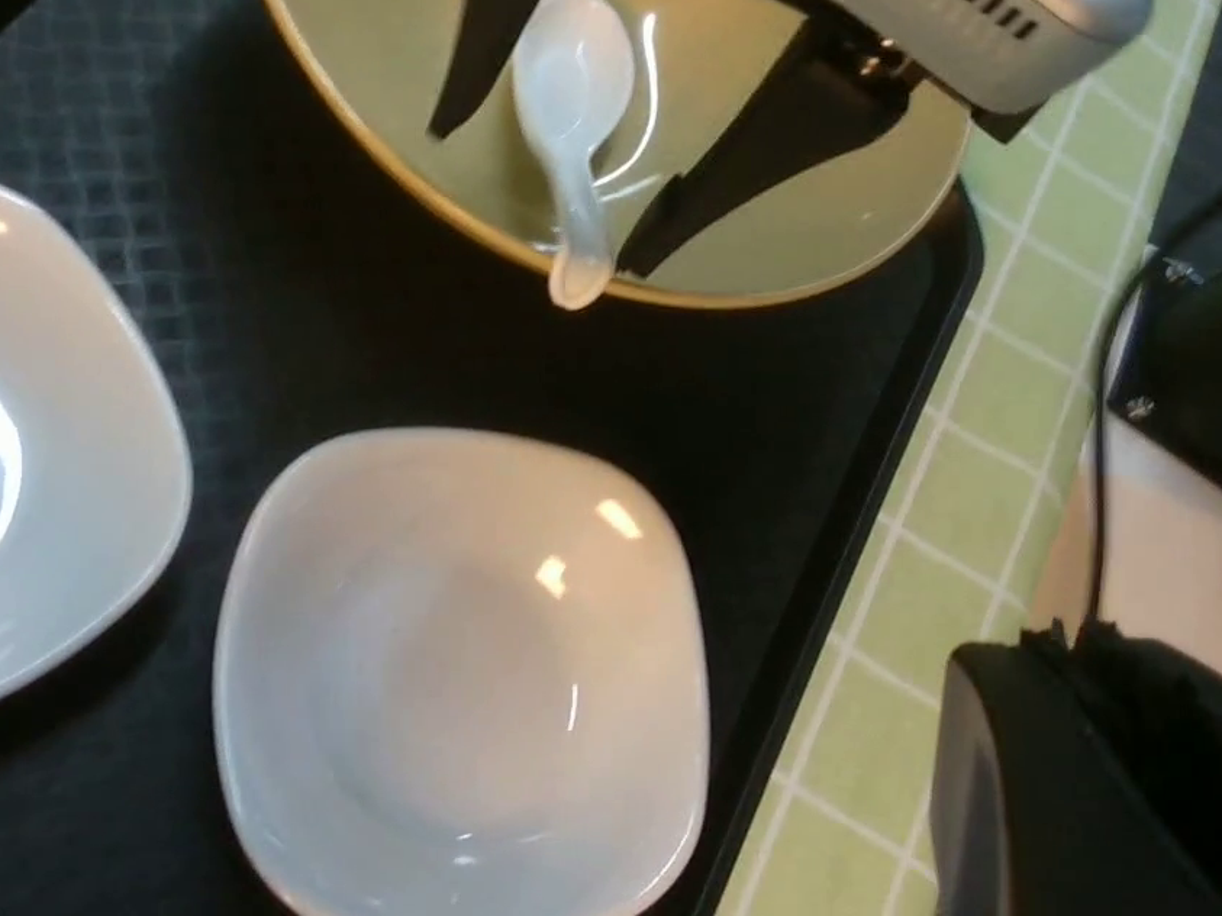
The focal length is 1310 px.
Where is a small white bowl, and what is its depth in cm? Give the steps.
Pixel: (458, 700)
Edge pixels: (215, 672), (705, 672)
Size in the image = 705 - 215 = 490 px
Real size ≈ 12.7 cm
Depth = focal length · real size / size in the image = 1310 · 12.7 / 490 = 34.0 cm
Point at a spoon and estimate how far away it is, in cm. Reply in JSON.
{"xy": [574, 63], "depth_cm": 42.4}
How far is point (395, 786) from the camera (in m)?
0.332
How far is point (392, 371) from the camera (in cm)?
37.8
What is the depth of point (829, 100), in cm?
27.1
